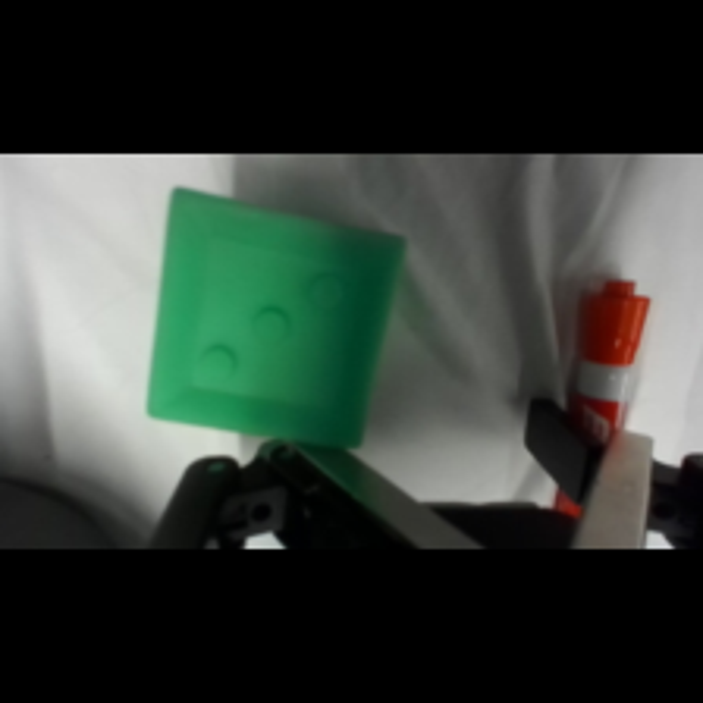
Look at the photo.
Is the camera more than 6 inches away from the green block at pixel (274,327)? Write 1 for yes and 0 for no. 0
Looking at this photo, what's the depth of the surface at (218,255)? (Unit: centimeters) Approximately 9.7 centimeters.
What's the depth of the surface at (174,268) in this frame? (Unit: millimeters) I'd estimate 97 millimeters.
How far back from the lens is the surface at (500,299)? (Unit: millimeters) About 143 millimeters.
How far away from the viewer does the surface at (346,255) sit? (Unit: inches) I'd estimate 3.8 inches.
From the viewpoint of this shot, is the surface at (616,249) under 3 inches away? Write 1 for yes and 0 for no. 0
